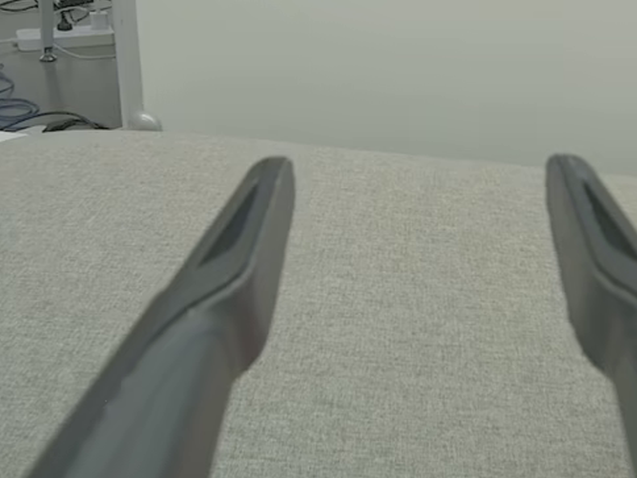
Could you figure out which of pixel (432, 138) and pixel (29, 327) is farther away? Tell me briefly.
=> Pixel (432, 138) sits farther back.
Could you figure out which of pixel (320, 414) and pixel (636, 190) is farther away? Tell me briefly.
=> Pixel (636, 190) sits farther back.
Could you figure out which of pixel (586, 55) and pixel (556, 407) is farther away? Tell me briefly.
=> Pixel (586, 55) sits farther back.
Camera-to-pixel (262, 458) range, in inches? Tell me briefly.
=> The camera is 11.3 inches from pixel (262, 458).
